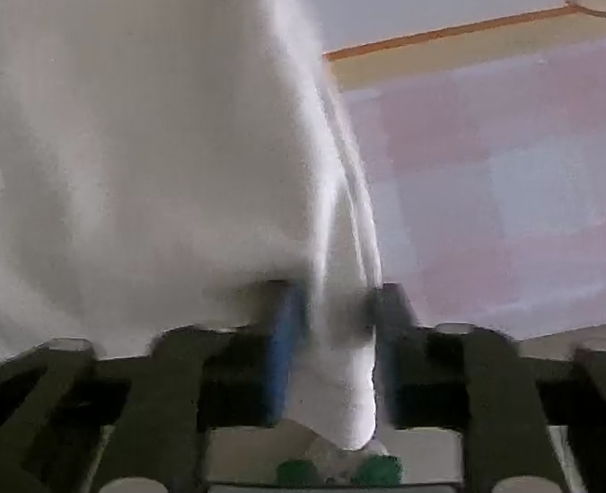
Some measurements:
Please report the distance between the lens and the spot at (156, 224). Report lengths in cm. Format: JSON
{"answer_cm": 17}
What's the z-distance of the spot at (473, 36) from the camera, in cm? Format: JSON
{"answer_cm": 19}
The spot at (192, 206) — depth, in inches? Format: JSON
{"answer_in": 7}
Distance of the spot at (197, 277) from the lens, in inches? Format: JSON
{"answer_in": 7}
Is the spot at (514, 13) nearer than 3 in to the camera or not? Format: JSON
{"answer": false}
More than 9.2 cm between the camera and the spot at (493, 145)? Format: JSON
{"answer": true}
